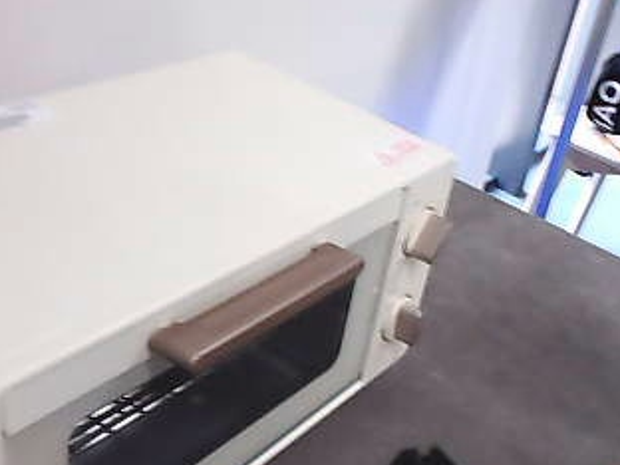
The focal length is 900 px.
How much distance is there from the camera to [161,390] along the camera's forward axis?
0.46 m

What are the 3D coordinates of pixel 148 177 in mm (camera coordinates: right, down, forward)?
(-88, -29, 516)

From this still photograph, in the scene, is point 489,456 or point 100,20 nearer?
point 489,456

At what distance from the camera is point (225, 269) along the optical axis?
17.80 inches

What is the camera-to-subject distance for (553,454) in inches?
26.19

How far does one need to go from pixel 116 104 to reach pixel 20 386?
258mm

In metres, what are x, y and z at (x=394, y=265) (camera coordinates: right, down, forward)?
(0.057, 0.022, 0.610)

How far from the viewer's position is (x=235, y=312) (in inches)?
17.47

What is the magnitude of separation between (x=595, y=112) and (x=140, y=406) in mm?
1811

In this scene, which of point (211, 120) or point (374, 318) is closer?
point (211, 120)

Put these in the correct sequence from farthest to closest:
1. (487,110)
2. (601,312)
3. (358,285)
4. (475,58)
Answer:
(487,110), (475,58), (601,312), (358,285)

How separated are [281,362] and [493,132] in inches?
50.59

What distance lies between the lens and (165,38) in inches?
36.60

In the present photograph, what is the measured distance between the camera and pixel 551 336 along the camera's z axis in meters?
0.80

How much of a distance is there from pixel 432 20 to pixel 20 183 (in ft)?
3.20

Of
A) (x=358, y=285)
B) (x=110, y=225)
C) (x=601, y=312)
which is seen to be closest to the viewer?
(x=110, y=225)

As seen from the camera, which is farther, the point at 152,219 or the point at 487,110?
the point at 487,110

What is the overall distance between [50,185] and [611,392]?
1.594 feet

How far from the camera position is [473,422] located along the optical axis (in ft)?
2.25

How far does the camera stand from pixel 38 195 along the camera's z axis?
482 millimetres

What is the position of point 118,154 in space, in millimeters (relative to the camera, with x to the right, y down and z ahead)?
(-107, -44, 533)

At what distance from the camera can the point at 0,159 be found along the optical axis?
508 millimetres

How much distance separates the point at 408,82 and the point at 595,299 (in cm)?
60.2
